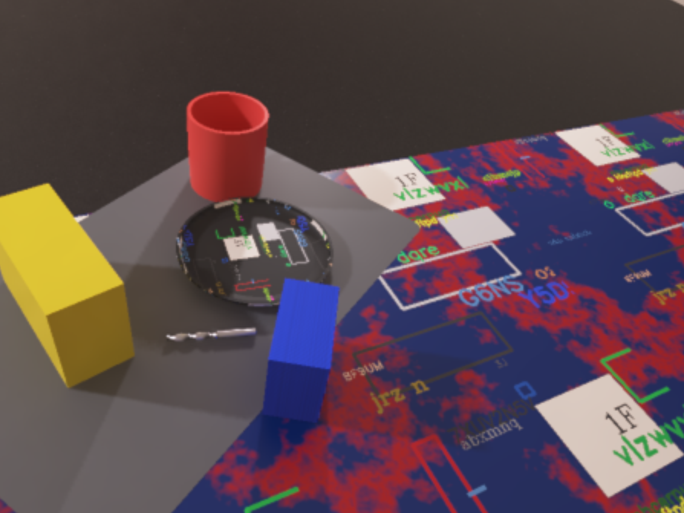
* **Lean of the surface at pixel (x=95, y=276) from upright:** 90°
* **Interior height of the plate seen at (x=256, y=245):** 1.0 centimeters
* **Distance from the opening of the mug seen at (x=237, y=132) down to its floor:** 8.4 centimeters
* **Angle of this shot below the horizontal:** 43°
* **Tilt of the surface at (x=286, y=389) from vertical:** 0°
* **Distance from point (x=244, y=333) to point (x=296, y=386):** 9.6 centimeters
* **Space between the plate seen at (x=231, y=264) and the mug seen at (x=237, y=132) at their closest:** 0.5 centimeters
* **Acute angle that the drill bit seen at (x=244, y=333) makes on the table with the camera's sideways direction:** 13°
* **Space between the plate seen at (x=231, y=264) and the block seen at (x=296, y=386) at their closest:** 2.6 centimeters
